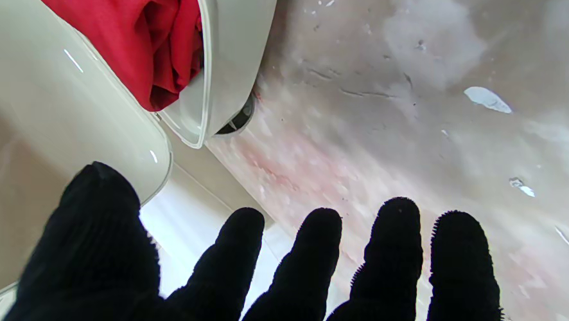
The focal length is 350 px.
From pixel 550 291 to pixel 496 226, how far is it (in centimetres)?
4.1

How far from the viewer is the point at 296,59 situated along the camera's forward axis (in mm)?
211

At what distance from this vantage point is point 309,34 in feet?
0.628

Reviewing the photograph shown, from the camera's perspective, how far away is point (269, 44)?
8.64 inches

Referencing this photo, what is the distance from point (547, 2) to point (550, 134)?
1.95 inches

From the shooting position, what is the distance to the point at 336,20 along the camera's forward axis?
0.567ft

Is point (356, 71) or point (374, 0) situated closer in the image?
point (374, 0)

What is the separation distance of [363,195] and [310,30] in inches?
4.78

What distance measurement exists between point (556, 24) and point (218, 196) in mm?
426

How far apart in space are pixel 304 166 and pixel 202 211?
0.793 feet

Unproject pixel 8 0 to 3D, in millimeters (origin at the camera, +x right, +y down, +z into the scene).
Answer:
(-237, -137, 269)

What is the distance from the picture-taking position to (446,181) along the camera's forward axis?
7.53 inches

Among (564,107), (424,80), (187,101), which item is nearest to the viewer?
(564,107)

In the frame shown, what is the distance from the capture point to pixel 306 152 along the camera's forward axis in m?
0.274

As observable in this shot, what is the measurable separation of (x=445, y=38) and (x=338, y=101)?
74 millimetres

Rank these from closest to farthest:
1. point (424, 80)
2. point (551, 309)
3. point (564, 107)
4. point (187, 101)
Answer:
point (564, 107) → point (424, 80) → point (551, 309) → point (187, 101)

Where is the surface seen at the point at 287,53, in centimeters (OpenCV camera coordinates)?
(0.1, -6.5, 21.3)

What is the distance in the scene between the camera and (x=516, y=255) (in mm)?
192

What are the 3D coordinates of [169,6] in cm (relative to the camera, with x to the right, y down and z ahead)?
(-5.8, -7.7, 16.9)

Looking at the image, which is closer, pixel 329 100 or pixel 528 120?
pixel 528 120

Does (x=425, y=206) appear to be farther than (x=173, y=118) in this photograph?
No

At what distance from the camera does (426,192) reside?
0.683 ft

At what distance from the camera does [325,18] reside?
177 millimetres
